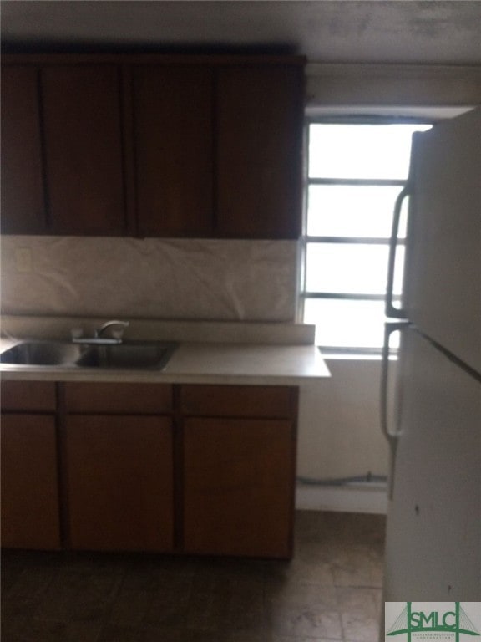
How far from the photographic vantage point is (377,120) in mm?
2701

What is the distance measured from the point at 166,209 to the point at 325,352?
114cm

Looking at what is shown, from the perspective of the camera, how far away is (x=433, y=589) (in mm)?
1271

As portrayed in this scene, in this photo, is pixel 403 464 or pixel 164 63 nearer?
pixel 403 464

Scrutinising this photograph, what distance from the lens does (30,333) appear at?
277cm

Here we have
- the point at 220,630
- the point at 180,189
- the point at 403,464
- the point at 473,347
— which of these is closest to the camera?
the point at 473,347

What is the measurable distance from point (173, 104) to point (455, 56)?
128cm

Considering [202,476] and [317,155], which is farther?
[317,155]

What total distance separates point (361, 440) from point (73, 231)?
1.81 m

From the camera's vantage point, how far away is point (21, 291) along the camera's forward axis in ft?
9.25

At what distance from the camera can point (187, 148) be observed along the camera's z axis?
2.39 metres

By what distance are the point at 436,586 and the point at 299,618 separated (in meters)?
1.06

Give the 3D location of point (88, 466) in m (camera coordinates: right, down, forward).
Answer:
(-0.65, 0.62, 2.32)

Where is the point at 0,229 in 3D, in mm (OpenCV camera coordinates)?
(-1102, -420, 2494)

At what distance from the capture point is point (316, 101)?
2643 mm

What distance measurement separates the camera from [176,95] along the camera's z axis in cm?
234

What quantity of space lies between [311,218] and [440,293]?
165 cm

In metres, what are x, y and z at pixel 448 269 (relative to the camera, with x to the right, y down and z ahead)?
(0.47, -0.12, 1.23)

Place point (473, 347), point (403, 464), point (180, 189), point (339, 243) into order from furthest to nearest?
point (339, 243), point (180, 189), point (403, 464), point (473, 347)

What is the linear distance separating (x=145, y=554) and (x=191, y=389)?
33.0 inches

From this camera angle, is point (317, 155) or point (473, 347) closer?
point (473, 347)

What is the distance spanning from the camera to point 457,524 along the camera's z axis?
1153mm

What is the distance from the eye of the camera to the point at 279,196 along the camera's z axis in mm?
2406
